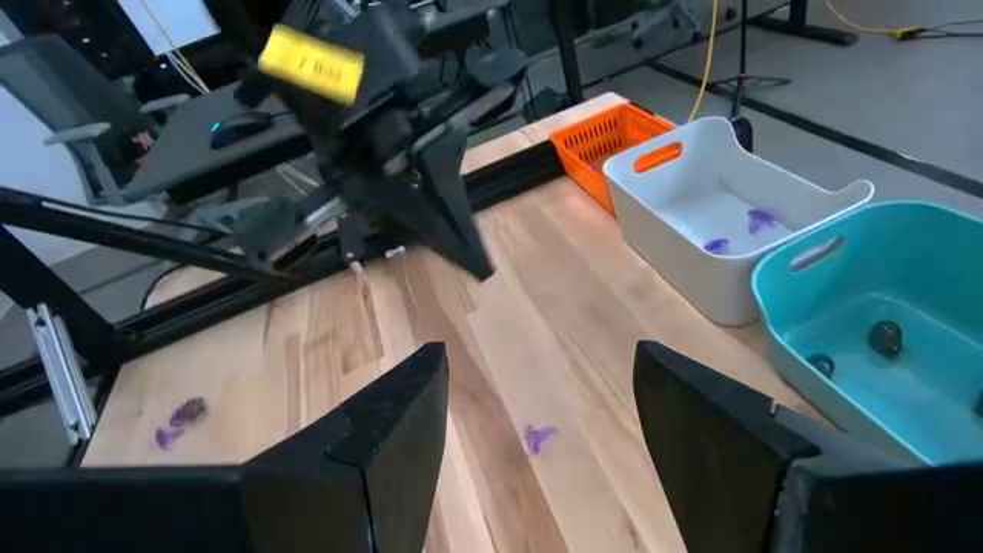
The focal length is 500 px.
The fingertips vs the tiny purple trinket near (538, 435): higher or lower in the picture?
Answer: higher
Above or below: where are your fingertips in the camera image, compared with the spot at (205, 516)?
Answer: above
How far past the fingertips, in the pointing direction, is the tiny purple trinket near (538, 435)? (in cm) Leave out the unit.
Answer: 21.1
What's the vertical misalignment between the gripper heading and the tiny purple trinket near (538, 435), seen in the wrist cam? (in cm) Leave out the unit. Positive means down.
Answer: 18.7
